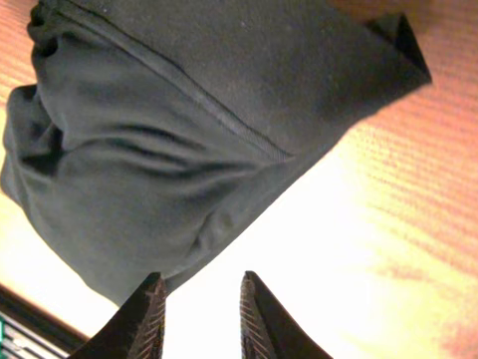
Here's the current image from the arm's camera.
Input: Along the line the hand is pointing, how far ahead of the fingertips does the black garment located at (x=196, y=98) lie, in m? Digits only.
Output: 0.090
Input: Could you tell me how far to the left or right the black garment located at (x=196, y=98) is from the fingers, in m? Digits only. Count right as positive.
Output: -0.004
